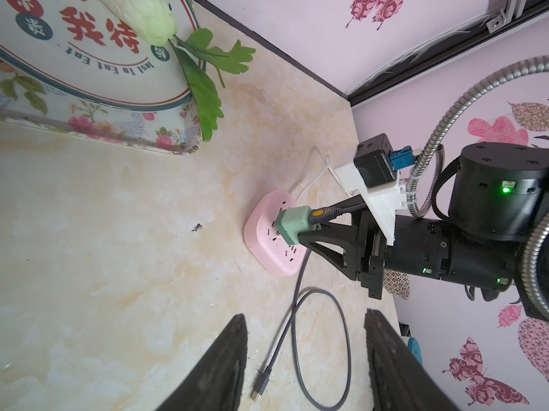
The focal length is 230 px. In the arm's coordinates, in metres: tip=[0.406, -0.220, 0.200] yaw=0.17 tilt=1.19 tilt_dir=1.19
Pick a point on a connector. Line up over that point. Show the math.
Connector: at (264, 375)
Going straight down, the gripper lands at: (136, 320)
Gap right in the picture ≈ 0.152 m
Gap up in the picture ≈ -0.060 m
Picture right, in the arm's axes = (cos(yaw), sin(yaw)) = (cos(0.17), sin(0.17)) = (0.986, 0.169)
Picture up, in the arm's axes = (-sin(yaw), cos(yaw)) = (-0.169, 0.986)
Move = gap right × picture right + gap up × picture up = 0.152 × (0.986, 0.169) + (-0.060) × (-0.169, 0.986) = (0.160, -0.033) m
Goal = tip + move = (0.406, -0.220) + (0.160, -0.033) = (0.566, -0.253) m
Distance to move = √(0.160² + (-0.033)²) = 0.163 m
Lined up before moving (within 0.02 m)? 0.163 ≥ 0.02, so no
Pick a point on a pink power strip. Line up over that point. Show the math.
Pink power strip: at (279, 257)
Going straight down, the gripper lands at: (136, 320)
Gap right in the picture ≈ 0.138 m
Gap up in the picture ≈ 0.068 m
Picture right, in the arm's axes = (cos(yaw), sin(yaw)) = (cos(0.17), sin(0.17)) = (0.986, 0.169)
Picture up, in the arm's axes = (-sin(yaw), cos(yaw)) = (-0.169, 0.986)
Move = gap right × picture right + gap up × picture up = 0.138 × (0.986, 0.169) + 0.068 × (-0.169, 0.986) = (0.125, 0.090) m
Goal = tip + move = (0.406, -0.220) + (0.125, 0.090) = (0.531, -0.130) m
Distance to move = √(0.125² + 0.090²) = 0.154 m
Lined up before moving (within 0.02 m)? 0.154 ≥ 0.02, so no
